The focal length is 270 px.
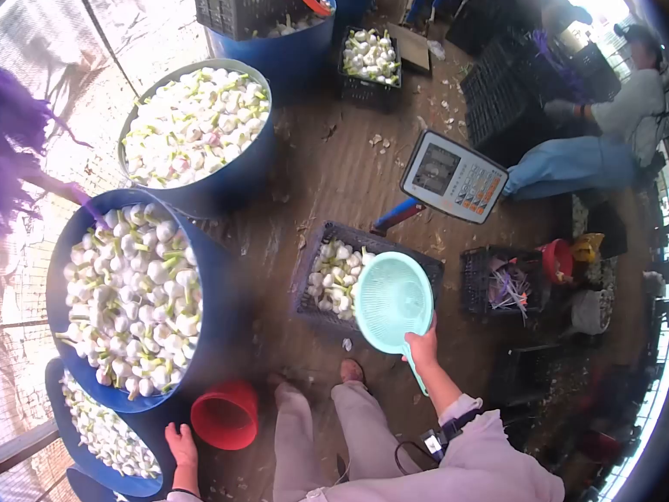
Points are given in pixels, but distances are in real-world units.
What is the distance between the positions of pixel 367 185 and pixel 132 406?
1.23 meters

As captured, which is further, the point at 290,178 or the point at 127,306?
the point at 290,178

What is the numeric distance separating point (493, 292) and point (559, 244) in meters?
0.58

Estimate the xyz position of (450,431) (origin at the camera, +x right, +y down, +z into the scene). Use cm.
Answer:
(20.4, 30.5, 34.0)

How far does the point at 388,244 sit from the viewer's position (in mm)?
869

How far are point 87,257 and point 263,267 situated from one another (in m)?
0.67

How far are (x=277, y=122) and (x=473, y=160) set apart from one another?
0.94m

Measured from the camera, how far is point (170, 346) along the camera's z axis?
55.9 centimetres

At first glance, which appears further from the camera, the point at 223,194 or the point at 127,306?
the point at 223,194

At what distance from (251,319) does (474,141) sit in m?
1.46

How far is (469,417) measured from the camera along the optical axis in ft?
1.09

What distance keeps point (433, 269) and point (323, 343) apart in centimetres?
51.0

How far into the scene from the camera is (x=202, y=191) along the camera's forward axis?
3.355 ft

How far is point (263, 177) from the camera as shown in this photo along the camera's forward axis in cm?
108.1

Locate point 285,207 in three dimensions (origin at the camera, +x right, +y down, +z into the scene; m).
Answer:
(-0.205, -0.184, 1.094)

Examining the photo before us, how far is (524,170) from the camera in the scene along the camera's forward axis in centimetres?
106.8

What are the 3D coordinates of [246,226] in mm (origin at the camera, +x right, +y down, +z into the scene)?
(-360, -101, 1051)

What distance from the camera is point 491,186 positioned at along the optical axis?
526 millimetres

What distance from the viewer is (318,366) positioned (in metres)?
1.02

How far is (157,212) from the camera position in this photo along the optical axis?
0.58 metres
